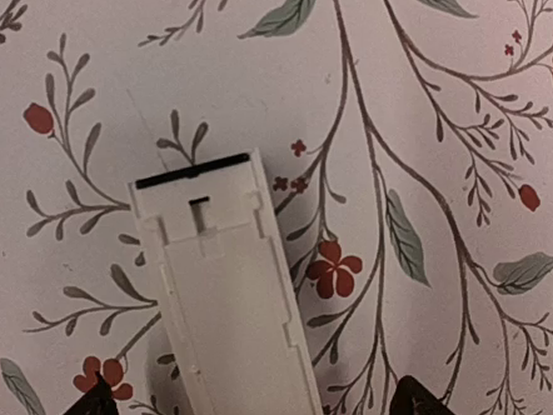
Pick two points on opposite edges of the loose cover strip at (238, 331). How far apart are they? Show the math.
Actual size ≈ 2.8 cm
Edge pixels: (172, 348), (300, 317)
Apparent size = sqrt((300 - 172)^2 + (348 - 317)^2) = 132 px
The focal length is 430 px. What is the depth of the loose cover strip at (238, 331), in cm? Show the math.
Depth = focal length * actual size / apparent size = 430 * 2.8 / 132 = 9.1 cm
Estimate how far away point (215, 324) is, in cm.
8.7
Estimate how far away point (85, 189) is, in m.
0.11
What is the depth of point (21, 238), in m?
0.11
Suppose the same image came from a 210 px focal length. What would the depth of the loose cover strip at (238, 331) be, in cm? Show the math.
Depth = focal length * actual size / apparent size = 210 * 2.8 / 132 = 4.5 cm
